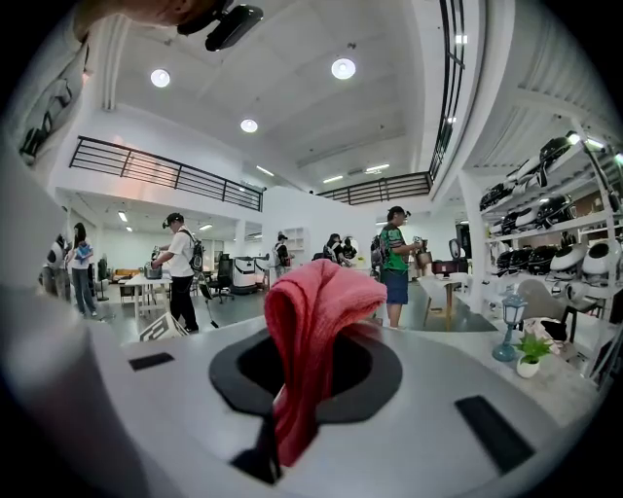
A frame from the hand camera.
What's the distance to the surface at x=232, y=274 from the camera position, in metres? about 3.481m
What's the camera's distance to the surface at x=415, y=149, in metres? about 4.515m
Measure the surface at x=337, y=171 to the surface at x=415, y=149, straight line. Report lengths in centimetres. about 393.5cm
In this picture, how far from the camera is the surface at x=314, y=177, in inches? about 311.5in
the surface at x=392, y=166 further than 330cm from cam yes
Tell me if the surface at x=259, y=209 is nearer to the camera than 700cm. yes
